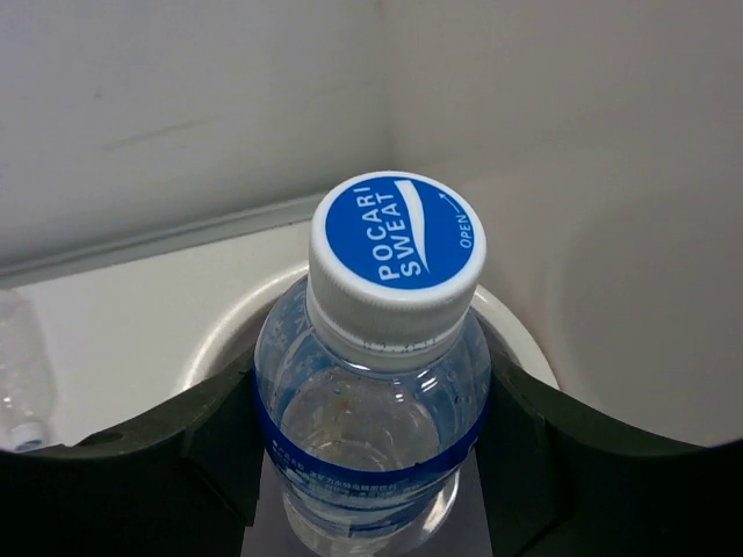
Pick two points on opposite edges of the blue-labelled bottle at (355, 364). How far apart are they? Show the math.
True size ≈ 5.7 cm
Edges: (256, 367), (489, 360)
Size in pixels = √((489 - 256)² + (367 - 360)²) = 233 px
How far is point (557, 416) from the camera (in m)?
0.085
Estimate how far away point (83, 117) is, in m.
0.513
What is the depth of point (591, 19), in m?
0.204
